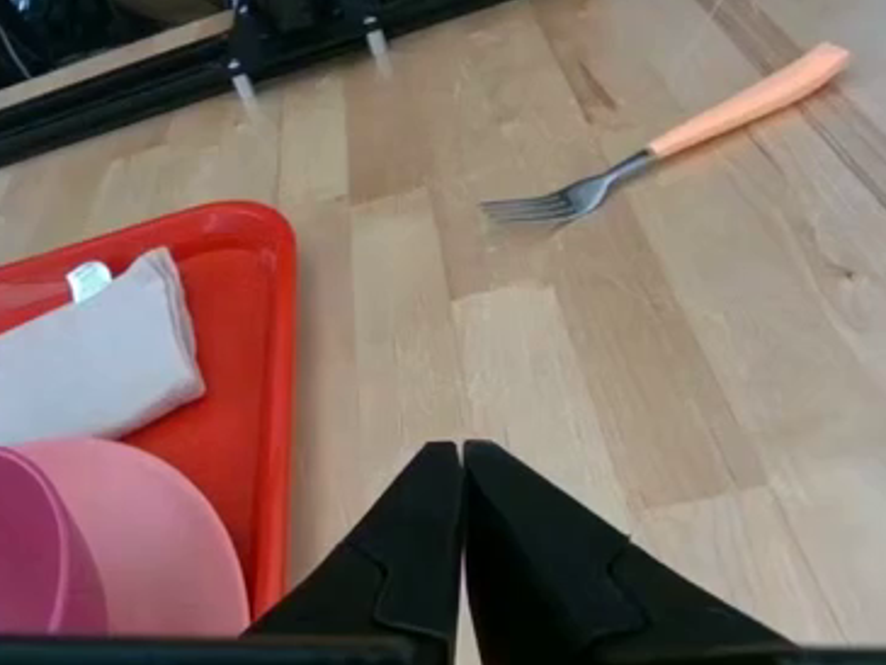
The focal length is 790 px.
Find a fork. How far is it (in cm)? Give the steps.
Location: (816, 69)
Opposite edges: (504, 222), (847, 61)
Span in the image = √((847 − 504)² + (222 − 61)²) = 379 px
Actual span ≈ 19.1 cm
Depth = focal length × actual span / span in the image = 790 × 19.1 / 379 = 39.8 cm
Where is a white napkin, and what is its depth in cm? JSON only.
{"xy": [88, 372], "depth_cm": 39.3}
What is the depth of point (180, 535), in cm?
30.4
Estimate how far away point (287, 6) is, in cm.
59.7
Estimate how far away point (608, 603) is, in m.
0.06
